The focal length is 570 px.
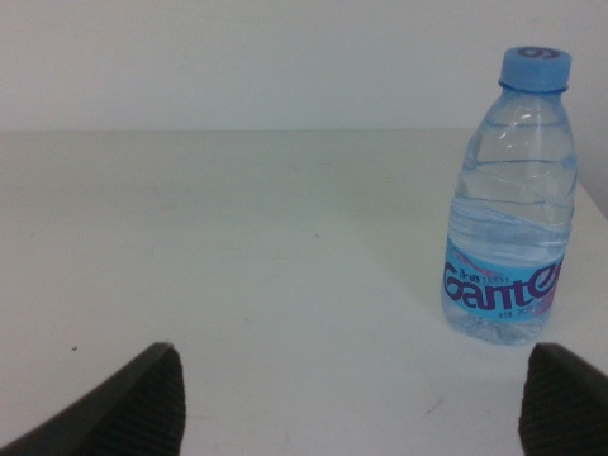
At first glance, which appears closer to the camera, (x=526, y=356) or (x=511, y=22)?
(x=526, y=356)

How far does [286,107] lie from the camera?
2.066ft

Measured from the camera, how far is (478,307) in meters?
0.32

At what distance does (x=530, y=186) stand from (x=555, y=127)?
0.102ft

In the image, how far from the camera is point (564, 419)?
98 millimetres

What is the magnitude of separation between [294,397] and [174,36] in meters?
0.42

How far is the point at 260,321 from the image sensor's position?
36.5 centimetres

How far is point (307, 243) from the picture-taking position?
43.9cm

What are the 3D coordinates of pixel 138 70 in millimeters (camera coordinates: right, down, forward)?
(-175, -167, 616)

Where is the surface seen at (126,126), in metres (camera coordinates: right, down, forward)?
(-0.198, -0.114, 0.649)

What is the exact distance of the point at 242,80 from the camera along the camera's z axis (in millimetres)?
617

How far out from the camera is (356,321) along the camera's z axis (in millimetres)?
363

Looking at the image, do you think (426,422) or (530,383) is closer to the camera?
(530,383)

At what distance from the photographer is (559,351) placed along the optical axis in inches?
4.35

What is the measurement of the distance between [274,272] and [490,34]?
0.36 m

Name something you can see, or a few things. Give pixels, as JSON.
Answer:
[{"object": "water bottle", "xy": [512, 196]}]

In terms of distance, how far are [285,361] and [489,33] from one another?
0.42m

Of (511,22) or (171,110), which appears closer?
(511,22)
